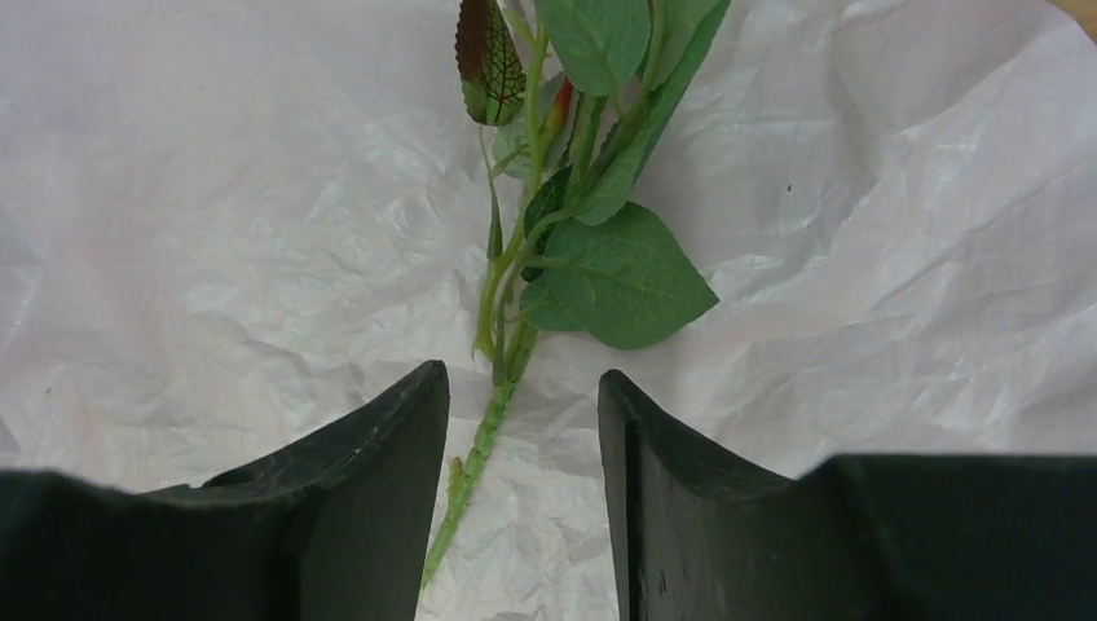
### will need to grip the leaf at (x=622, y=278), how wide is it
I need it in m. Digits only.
0.030

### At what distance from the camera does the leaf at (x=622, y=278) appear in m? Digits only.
0.121

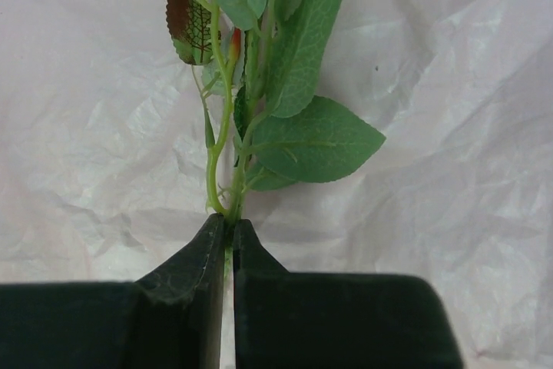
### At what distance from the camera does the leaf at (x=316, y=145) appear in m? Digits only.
0.119

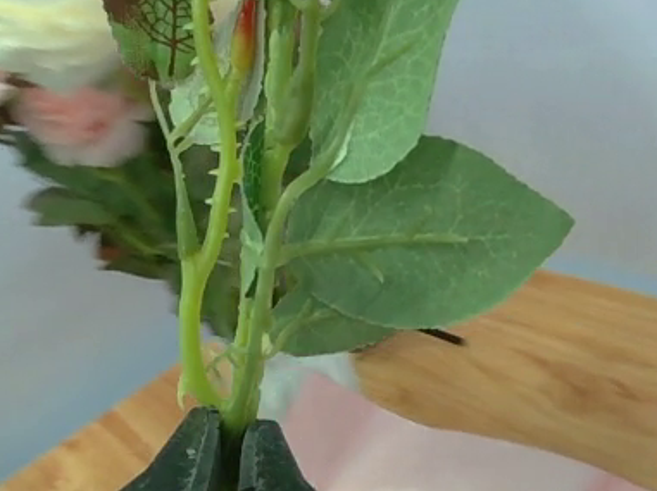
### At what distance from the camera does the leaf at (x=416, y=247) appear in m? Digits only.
0.115

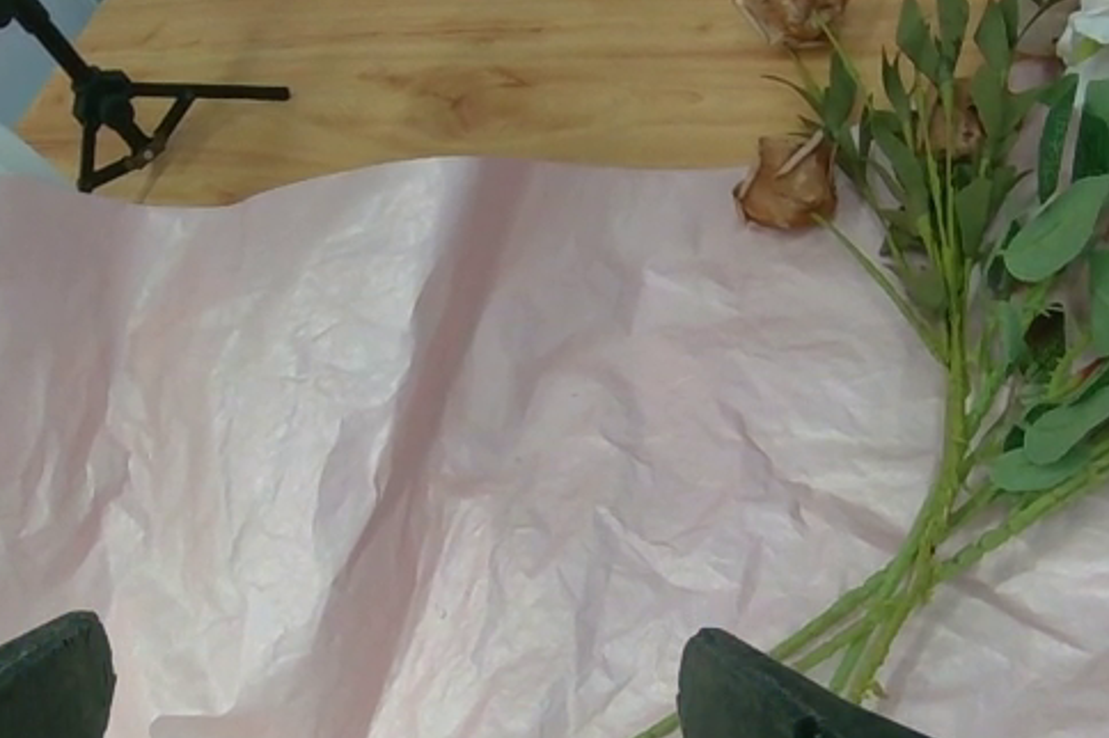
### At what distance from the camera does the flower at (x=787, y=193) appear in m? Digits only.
0.421

